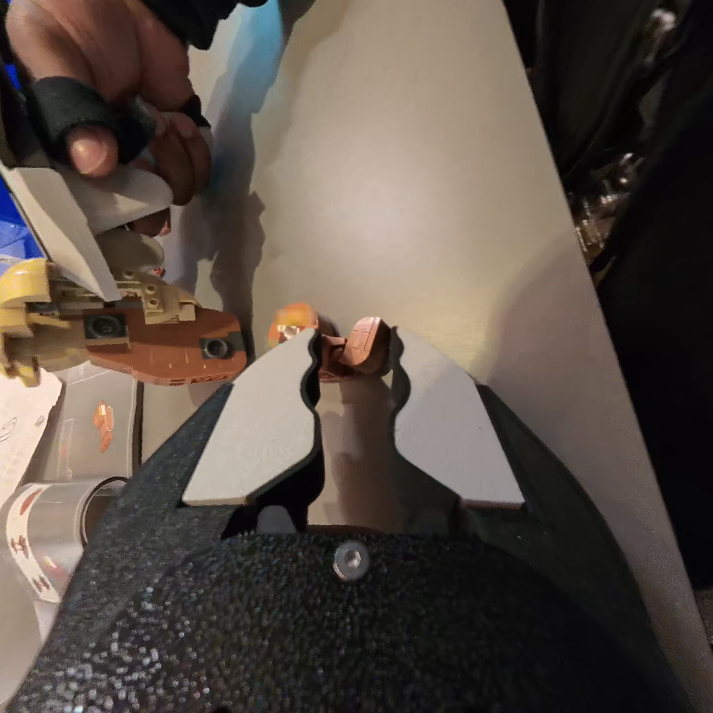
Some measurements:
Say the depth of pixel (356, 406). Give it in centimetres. 15.4 centimetres.
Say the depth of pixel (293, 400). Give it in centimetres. 8.6 centimetres.
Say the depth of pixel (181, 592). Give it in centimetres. 4.5 centimetres.
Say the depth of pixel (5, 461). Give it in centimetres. 31.0 centimetres.
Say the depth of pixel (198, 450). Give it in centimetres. 7.2 centimetres.
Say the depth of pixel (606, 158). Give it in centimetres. 10.4 centimetres.
